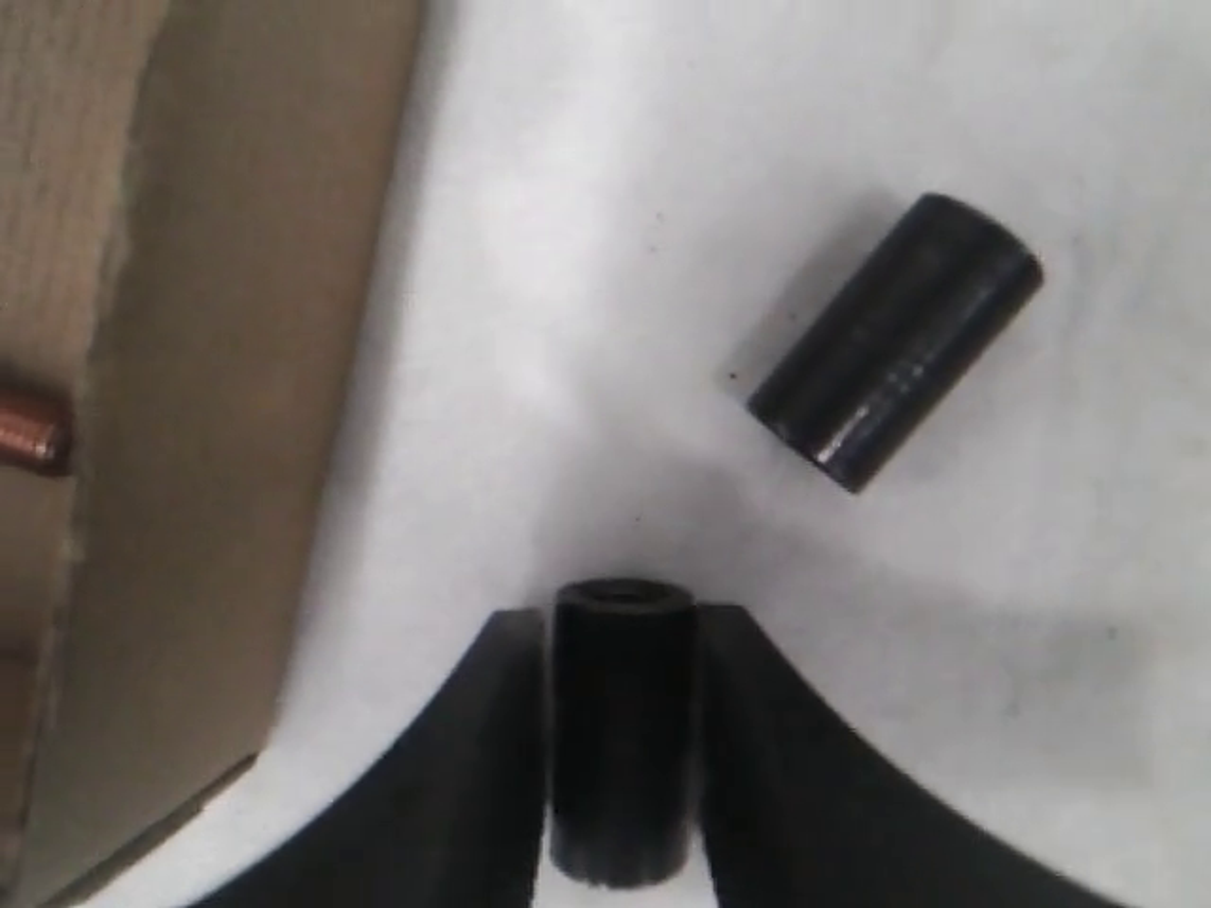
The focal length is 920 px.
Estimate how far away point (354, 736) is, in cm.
13.5
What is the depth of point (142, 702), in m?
0.097
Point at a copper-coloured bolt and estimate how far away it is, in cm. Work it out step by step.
Position in the image: (35, 424)
Edges: (35, 396), (35, 471)
Apparent size = 471 - 396 = 75 px
Actual size ≈ 1.1 cm
Distance from the camera = focal length × actual size / apparent size = 920 × 1.1 / 75 = 13.5 cm
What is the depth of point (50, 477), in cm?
13.7
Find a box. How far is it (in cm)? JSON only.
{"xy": [199, 146], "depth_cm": 8.6}
